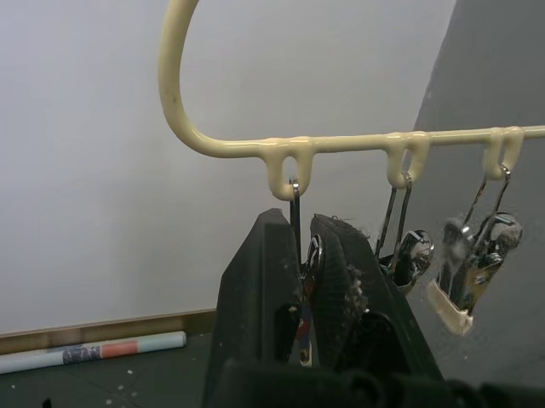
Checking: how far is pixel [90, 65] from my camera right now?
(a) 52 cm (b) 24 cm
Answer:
(a) 52 cm
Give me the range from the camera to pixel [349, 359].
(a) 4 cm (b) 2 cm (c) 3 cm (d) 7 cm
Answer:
(d) 7 cm
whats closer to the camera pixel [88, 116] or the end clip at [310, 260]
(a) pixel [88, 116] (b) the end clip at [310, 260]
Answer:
(b) the end clip at [310, 260]
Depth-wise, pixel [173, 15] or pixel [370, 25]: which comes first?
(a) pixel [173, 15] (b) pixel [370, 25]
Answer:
(a) pixel [173, 15]
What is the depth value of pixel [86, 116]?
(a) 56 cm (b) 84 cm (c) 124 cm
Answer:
(a) 56 cm
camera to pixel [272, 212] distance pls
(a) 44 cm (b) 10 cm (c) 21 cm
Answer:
(b) 10 cm
